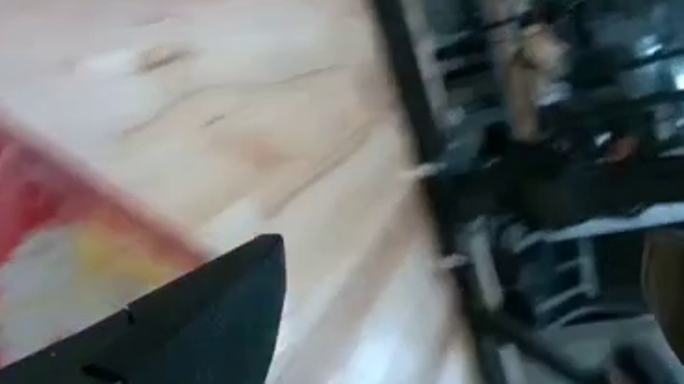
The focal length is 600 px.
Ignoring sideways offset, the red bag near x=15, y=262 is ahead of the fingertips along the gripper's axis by 8 centimetres.
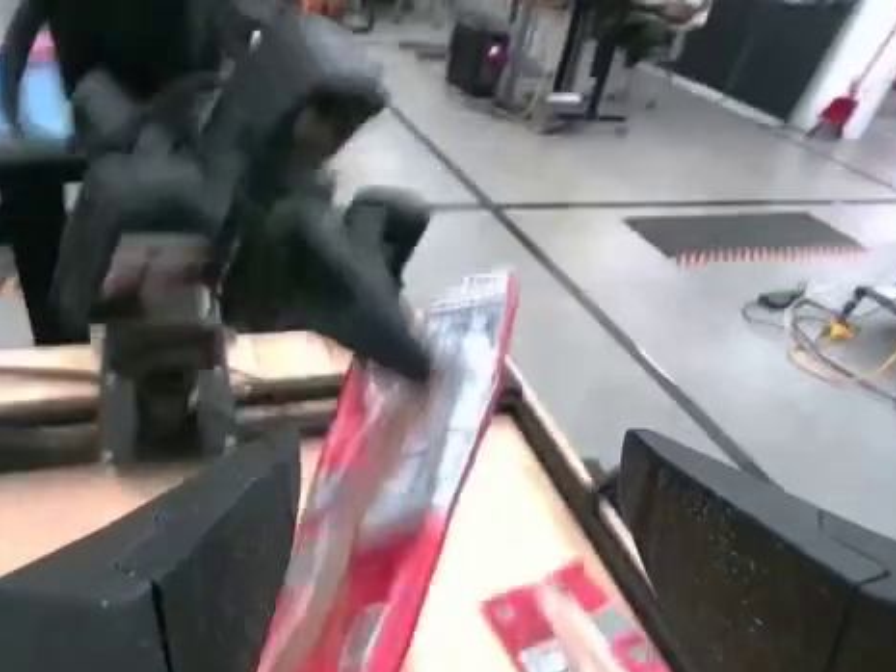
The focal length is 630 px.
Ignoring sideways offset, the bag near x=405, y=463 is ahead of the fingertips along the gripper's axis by 7 centimetres.
